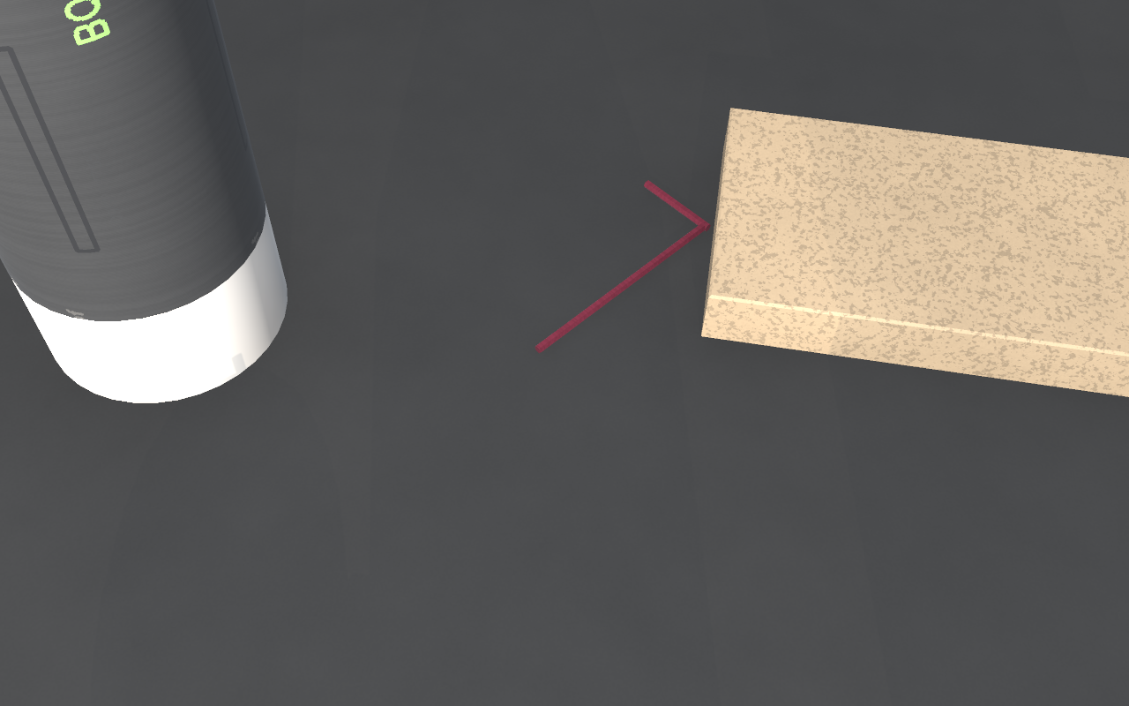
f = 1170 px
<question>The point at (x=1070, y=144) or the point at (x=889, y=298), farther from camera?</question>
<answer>point at (x=1070, y=144)</answer>
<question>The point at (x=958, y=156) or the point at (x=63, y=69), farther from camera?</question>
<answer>point at (x=958, y=156)</answer>
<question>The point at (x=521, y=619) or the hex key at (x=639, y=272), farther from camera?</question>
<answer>hex key at (x=639, y=272)</answer>
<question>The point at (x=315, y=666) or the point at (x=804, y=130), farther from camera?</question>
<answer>point at (x=804, y=130)</answer>
